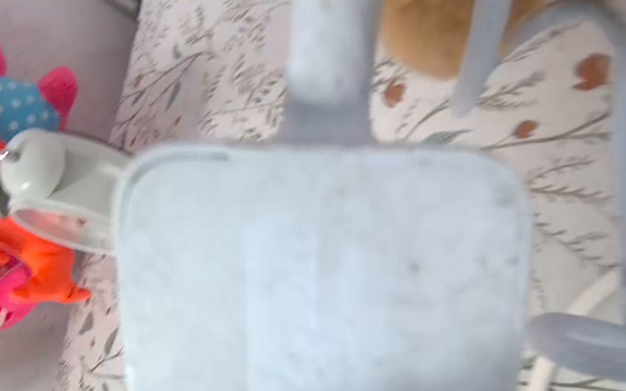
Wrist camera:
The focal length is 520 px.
Operator: How much distance separates the camera from pixel x=404, y=367 in centimetres?
Robot: In this image, the depth of pixel x=404, y=367 is roughly 6.1 cm.
Operator: How much distance separates the camera from pixel x=179, y=88 in centimetres?
Robot: In this image, the depth of pixel x=179, y=88 is roughly 50.9 cm.
Operator: How much distance separates the camera from pixel x=428, y=375 in centimetres?
Robot: In this image, the depth of pixel x=428, y=375 is roughly 6.1 cm.
Operator: How much distance separates the camera from pixel x=52, y=255 in centimetres?
Robot: In this image, the depth of pixel x=52, y=255 is roughly 46.1 cm.
Operator: How much distance separates the camera from pixel x=153, y=61 in centimetres?
Robot: In this image, the depth of pixel x=153, y=61 is roughly 56.6 cm.
Operator: How much distance separates the camera from pixel x=297, y=56 in centimetres?
Robot: In this image, the depth of pixel x=297, y=56 is roughly 7.1 cm.
Operator: I want to know how far pixel x=440, y=335 is from the camera. (Unit: centimetres)
Robot: In camera coordinates, pixel x=440, y=335 has a depth of 6.1 cm.
Operator: Report the point-to-point distance between pixel x=153, y=61 and pixel x=440, y=335. (Unit: centimetres)
Robot: Going straight from pixel x=153, y=61 to pixel x=440, y=335 covers 55.4 cm.
